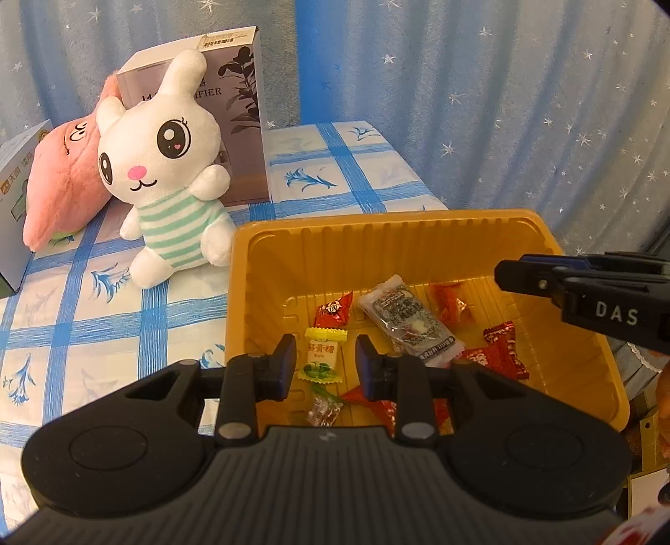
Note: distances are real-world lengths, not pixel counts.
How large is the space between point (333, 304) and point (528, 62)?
491 millimetres

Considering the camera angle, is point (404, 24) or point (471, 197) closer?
point (404, 24)

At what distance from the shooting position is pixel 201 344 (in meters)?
0.239

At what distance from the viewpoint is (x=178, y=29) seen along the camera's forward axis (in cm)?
31.8

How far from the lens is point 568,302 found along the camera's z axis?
0.367ft

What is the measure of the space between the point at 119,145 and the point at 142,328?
0.160m

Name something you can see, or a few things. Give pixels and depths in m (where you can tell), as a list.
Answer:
- pink plush (59, 185)
- white plush rabbit (168, 168): 0.209 m
- tall box (239, 105): 0.258 m
- orange plastic tray (390, 235): 0.241 m
- grey packet (408, 321): 0.227 m
- yellow-green candy (321, 356): 0.222 m

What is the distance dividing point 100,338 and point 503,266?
13.16 inches

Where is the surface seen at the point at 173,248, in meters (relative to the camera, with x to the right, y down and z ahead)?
(-0.134, -0.015, 0.249)

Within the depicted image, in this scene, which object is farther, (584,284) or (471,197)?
(471,197)

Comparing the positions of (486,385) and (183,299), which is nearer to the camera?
(486,385)

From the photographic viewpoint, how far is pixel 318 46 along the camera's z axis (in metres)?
0.415

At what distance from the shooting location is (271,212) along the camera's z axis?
13.43 inches

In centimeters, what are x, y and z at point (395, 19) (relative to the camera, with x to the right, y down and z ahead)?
(10.7, -38.3, 36.6)

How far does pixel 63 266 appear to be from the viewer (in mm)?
283

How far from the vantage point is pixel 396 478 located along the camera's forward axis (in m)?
0.047

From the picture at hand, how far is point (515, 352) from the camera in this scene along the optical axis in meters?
0.221

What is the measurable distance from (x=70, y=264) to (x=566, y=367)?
0.528m
